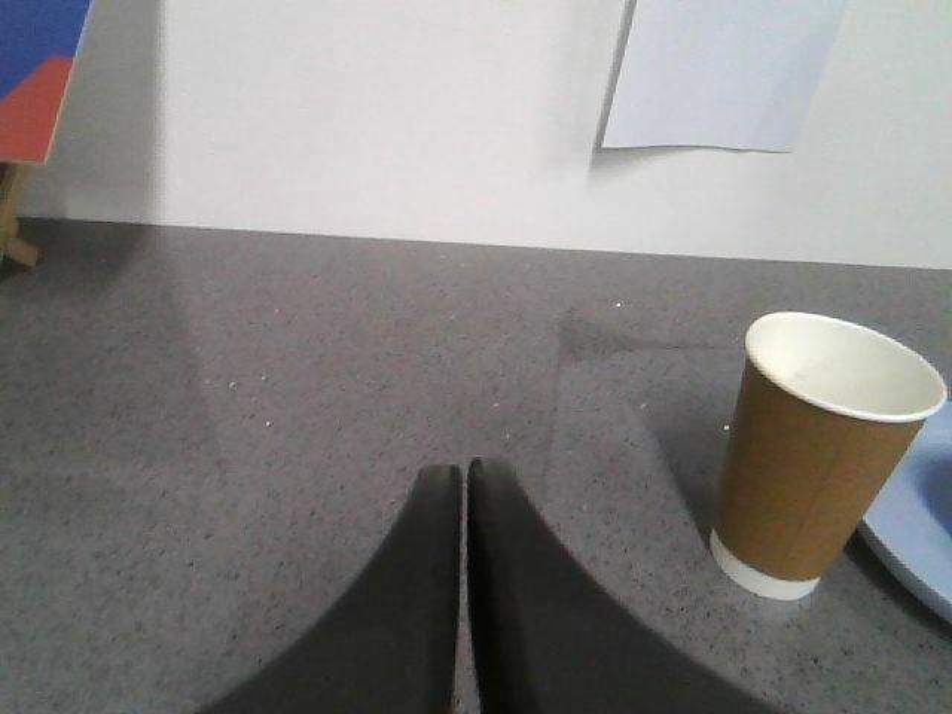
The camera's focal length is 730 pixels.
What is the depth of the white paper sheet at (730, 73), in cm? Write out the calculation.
Physical span ≈ 17.5 cm
Edges: (621, 70), (819, 76)
Span in pixels = √((819 - 621)² + (76 - 70)²) = 198 px
Distance = focal length · physical span / span in pixels = 730 · 17.5 / 198 = 64.5 cm
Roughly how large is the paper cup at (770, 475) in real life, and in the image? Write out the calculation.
Physical span ≈ 14.4 cm
Edges: (714, 556), (871, 330)
Span in pixels = √((871 - 714)² + (556 - 330)²) = 275 px
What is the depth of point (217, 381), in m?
0.51
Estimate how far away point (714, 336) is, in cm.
61.4
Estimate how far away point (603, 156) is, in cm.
69.2
